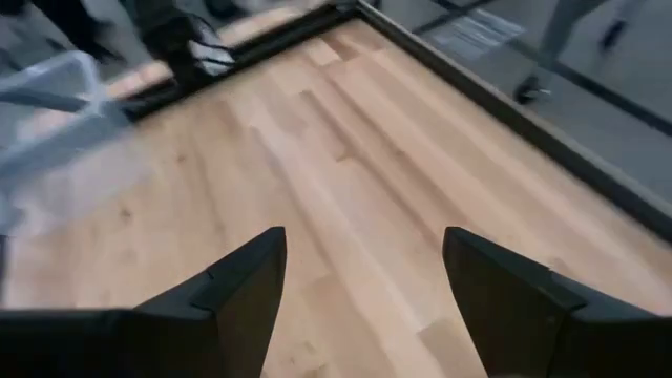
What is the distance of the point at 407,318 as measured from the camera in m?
0.367

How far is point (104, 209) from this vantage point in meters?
0.533

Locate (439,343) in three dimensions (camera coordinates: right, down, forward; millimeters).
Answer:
(106, 159, 347)

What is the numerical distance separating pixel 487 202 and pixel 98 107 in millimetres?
660

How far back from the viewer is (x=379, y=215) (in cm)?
44.5

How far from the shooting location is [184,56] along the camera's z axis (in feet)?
2.019

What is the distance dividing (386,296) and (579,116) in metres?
1.738

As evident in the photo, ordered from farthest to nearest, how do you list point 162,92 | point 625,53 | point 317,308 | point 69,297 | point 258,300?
point 625,53 > point 162,92 > point 69,297 > point 317,308 > point 258,300

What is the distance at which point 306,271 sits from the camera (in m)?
0.418

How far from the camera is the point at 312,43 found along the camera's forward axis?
698mm

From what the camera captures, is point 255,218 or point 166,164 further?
point 166,164

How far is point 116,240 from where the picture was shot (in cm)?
49.3

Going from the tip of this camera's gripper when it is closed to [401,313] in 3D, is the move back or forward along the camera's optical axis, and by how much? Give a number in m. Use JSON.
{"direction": "forward", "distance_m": 0.261}

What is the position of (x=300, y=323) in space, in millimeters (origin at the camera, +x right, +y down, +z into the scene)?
(-39, 152, 383)

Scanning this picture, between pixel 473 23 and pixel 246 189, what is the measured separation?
2.161 meters

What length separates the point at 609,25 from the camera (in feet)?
6.239

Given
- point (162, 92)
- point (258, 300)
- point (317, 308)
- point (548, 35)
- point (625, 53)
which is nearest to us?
point (258, 300)

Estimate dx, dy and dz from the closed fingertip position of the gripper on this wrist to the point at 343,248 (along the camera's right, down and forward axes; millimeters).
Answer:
(0, 57, 318)

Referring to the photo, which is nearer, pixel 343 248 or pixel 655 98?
pixel 343 248

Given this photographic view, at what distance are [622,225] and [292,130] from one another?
454 millimetres

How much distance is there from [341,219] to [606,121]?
5.703 ft

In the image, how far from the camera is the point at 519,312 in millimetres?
71

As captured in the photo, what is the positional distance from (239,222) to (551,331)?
1.471 ft

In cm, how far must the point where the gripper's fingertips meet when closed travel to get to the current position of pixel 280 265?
2.9

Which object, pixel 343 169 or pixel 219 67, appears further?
pixel 219 67

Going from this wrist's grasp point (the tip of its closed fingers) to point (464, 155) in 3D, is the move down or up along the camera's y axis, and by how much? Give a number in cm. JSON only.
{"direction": "up", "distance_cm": 6.3}

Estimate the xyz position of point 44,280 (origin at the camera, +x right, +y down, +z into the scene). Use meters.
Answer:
(-0.406, 0.130, 0.473)
